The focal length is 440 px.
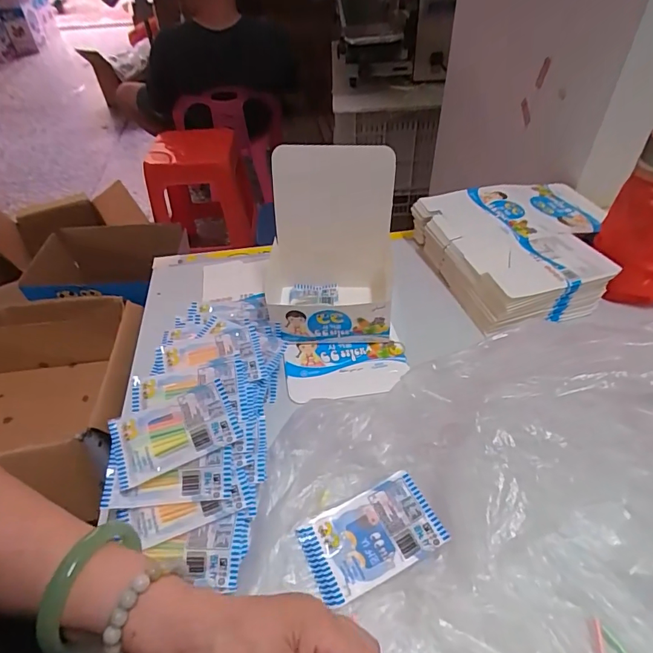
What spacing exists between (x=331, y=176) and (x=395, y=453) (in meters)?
0.312

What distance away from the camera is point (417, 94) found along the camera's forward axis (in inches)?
50.28

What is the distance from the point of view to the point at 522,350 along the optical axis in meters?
0.374

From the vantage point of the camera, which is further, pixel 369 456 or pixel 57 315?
pixel 57 315

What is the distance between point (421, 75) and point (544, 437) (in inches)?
51.04

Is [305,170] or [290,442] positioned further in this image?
[305,170]

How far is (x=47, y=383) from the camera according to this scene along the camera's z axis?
0.819 m

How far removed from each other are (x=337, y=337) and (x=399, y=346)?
0.250 ft

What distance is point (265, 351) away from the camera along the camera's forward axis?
0.484m

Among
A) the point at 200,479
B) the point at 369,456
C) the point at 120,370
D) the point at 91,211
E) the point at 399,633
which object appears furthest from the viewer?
the point at 91,211

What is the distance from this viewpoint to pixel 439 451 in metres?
0.397

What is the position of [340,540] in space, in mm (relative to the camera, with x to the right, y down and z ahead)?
(12, 181, 374)

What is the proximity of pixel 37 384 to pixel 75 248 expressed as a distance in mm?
453

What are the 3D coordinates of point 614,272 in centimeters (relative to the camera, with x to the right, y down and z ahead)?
(34.0, -6.4, 52.2)

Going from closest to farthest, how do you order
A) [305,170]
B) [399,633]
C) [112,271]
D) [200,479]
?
[399,633]
[200,479]
[305,170]
[112,271]

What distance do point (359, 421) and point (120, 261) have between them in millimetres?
953

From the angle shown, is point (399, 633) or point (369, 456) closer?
point (399, 633)

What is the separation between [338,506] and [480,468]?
0.129 m

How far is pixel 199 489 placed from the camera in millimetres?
366

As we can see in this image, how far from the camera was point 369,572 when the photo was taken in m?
0.355

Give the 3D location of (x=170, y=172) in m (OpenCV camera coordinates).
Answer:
(-0.498, -0.494, 1.411)

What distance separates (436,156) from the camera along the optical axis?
146.2cm

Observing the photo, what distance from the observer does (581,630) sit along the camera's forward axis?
327mm
